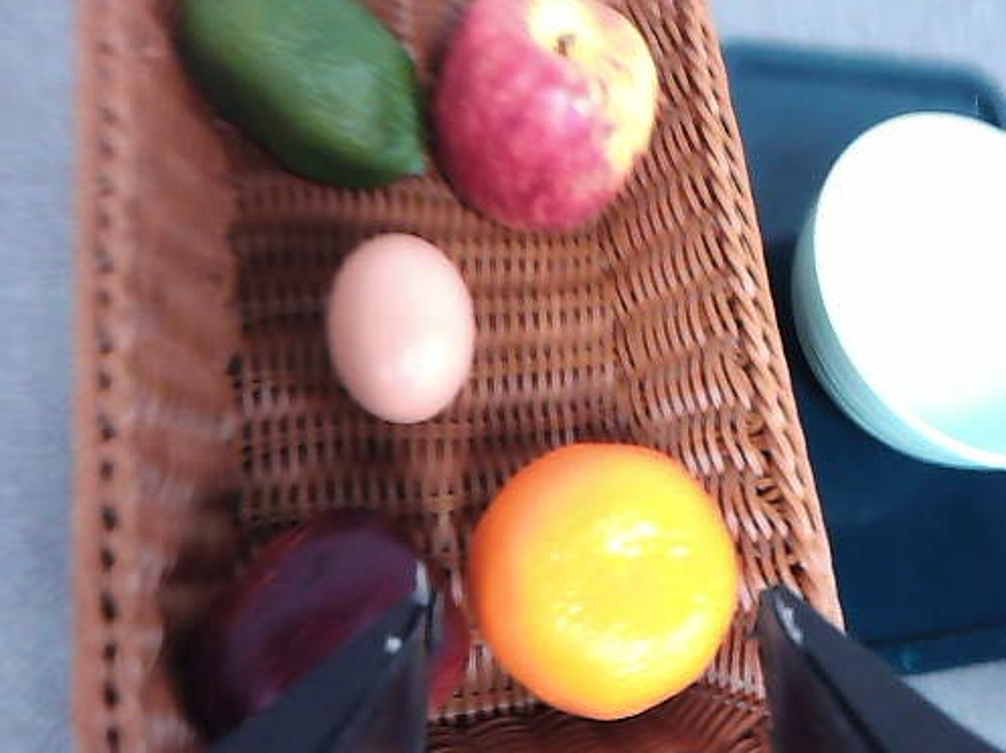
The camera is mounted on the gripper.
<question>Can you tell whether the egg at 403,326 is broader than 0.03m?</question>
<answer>yes</answer>
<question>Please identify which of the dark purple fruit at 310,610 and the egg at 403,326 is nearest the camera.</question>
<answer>the dark purple fruit</answer>
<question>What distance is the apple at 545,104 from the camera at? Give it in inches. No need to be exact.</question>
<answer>11in</answer>
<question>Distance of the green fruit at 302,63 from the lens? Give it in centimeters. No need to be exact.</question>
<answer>27cm</answer>
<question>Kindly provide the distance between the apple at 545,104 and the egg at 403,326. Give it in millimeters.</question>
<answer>78mm</answer>
